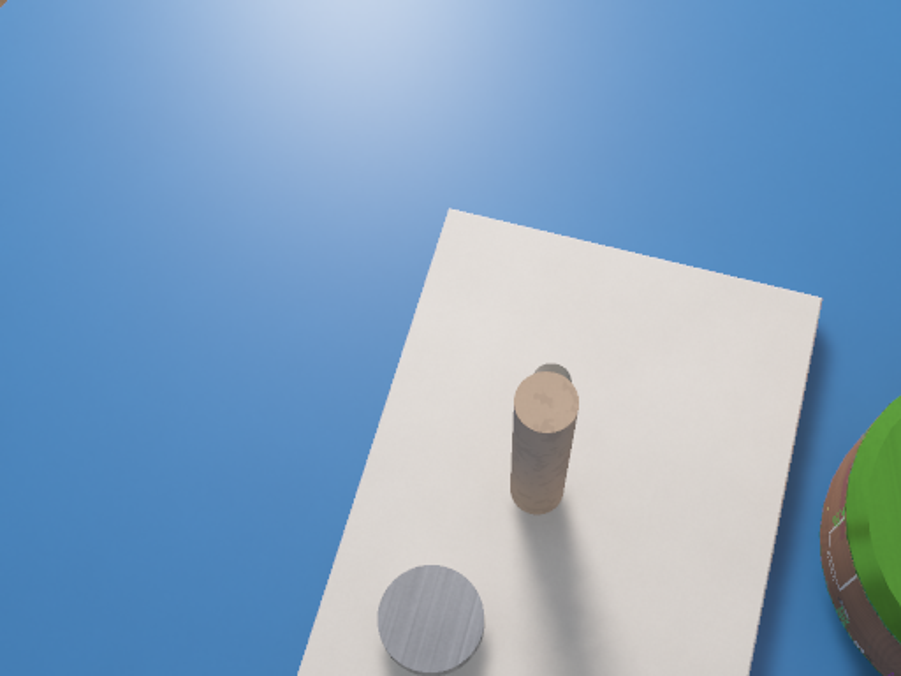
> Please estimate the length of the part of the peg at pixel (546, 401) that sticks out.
6 centimetres.
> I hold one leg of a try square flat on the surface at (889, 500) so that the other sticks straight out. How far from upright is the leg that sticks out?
0 degrees.
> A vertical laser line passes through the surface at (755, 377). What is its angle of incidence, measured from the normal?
0 degrees.
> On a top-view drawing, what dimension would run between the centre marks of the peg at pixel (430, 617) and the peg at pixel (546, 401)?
4 centimetres.
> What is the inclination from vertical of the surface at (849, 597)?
0 degrees.
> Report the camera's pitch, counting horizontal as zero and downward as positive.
67 degrees.
